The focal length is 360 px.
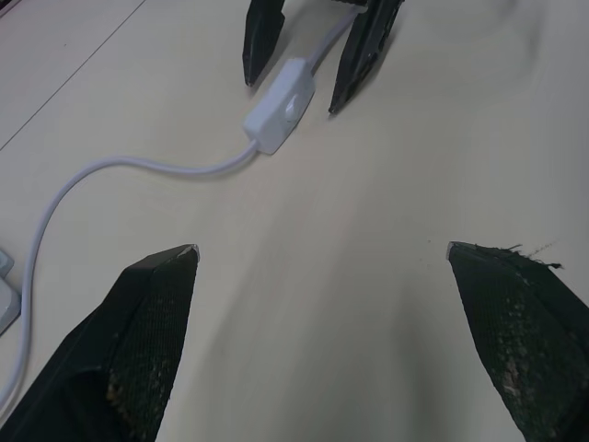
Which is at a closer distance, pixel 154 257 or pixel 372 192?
pixel 154 257

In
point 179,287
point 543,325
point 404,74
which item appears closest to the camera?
point 543,325

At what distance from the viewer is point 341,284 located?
0.552ft

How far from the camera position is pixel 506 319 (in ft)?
0.25

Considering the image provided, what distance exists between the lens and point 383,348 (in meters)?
0.15

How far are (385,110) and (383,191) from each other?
0.182ft

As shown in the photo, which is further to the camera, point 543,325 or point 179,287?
point 179,287

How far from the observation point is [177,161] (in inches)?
8.95

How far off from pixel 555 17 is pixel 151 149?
0.26 metres

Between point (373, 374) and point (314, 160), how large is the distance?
0.378ft

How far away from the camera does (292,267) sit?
178 mm

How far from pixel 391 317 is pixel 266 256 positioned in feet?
0.22

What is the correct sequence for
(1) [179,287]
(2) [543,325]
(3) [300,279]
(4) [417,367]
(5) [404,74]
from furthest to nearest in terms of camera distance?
(5) [404,74] > (3) [300,279] > (4) [417,367] > (1) [179,287] > (2) [543,325]

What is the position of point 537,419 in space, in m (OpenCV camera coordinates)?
(0.045, 0.036, 0.066)

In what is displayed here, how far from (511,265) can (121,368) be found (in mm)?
78

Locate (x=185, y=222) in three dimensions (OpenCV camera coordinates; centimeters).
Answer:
(-6.1, 0.0, 20.4)

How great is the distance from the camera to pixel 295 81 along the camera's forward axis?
0.20 meters

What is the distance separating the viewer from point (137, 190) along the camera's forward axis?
222 millimetres

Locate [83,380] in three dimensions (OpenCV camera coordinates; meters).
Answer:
(-0.033, 0.025, 0.056)

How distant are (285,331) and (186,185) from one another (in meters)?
0.11

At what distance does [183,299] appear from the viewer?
90 millimetres

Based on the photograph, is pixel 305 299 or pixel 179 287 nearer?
pixel 179 287

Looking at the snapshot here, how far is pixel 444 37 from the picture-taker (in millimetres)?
227
